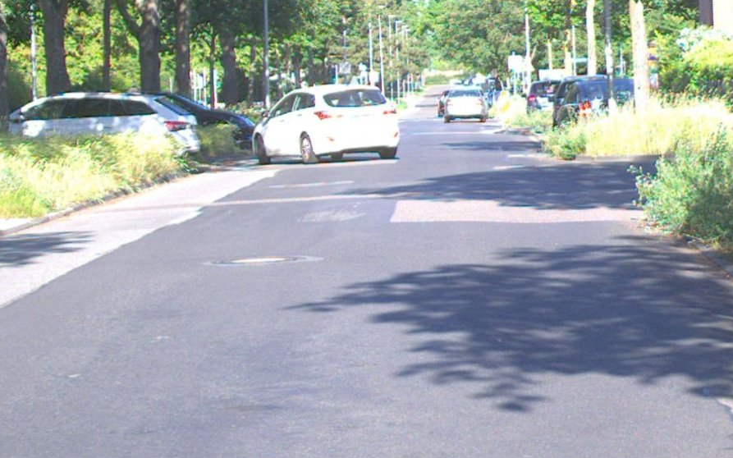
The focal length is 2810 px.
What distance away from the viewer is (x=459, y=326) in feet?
55.8

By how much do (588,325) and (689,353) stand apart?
5.66ft

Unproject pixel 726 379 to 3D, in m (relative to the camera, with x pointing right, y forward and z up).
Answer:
(1.84, 14.36, -0.77)

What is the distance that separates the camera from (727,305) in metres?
19.0

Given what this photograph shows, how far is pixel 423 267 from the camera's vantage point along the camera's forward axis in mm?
22429

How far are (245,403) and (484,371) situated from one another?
1586 mm

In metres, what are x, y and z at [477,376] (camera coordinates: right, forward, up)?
(0.55, 14.15, -0.74)

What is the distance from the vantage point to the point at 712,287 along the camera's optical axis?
66.5 feet

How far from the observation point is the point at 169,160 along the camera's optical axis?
44956 mm

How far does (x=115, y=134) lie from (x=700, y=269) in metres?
21.2

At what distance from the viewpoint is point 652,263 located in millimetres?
22718

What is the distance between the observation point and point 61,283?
70.4 ft

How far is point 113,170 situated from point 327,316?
21796 mm

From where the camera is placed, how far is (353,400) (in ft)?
43.9

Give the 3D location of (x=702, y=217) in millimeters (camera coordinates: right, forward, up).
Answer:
(3151, 26323, 100)

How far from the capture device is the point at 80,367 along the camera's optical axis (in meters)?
15.3

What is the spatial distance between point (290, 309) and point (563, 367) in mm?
3912
